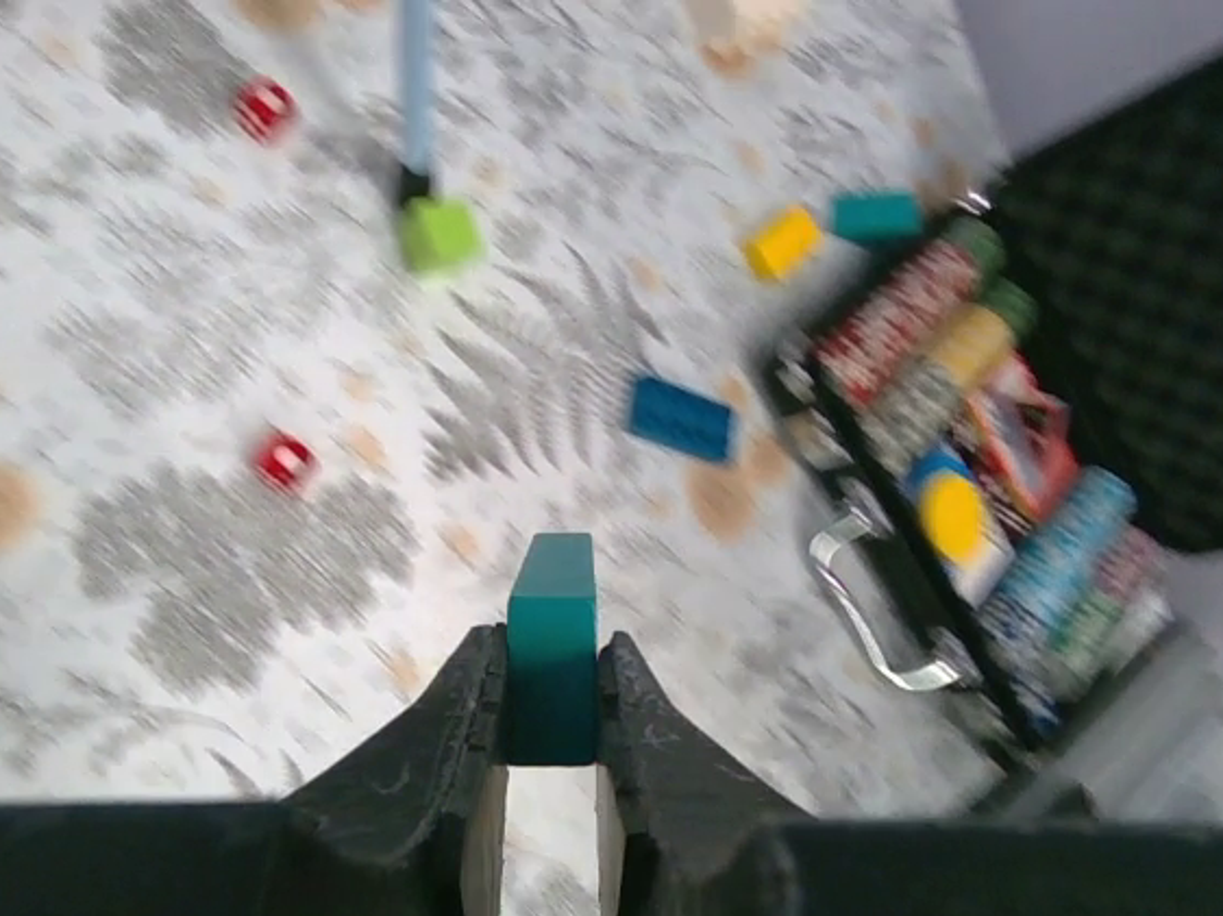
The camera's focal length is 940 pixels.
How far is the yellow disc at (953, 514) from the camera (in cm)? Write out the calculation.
Actual span ≈ 5.0 cm
Endpoints: (934, 476), (972, 552)
Span in the image = √((972 - 934)² + (552 - 476)²) = 85 px
Depth = focal length × actual span / span in the image = 940 × 5.0 / 85 = 55.3 cm
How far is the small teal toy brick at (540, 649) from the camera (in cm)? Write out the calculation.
Actual span ≈ 1.2 cm
Endpoints: (508, 649), (595, 649)
Span in the image = 595 - 508 = 87 px
Depth = focal length × actual span / span in the image = 940 × 1.2 / 87 = 13.0 cm
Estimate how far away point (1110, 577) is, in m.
0.591
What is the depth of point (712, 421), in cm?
48.6
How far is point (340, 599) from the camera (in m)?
0.385
